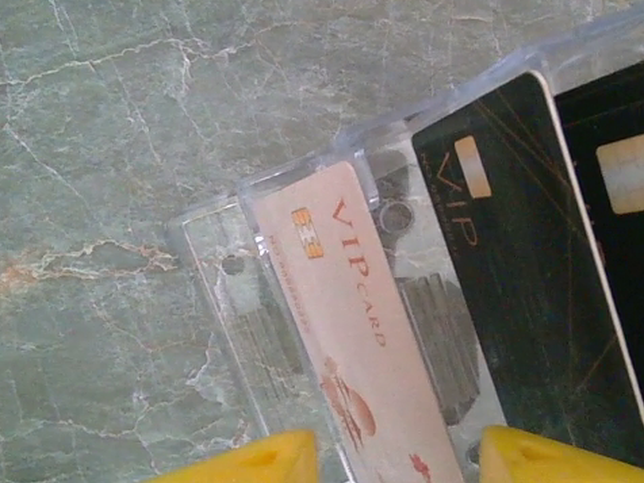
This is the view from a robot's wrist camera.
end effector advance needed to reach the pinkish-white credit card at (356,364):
0.028 m
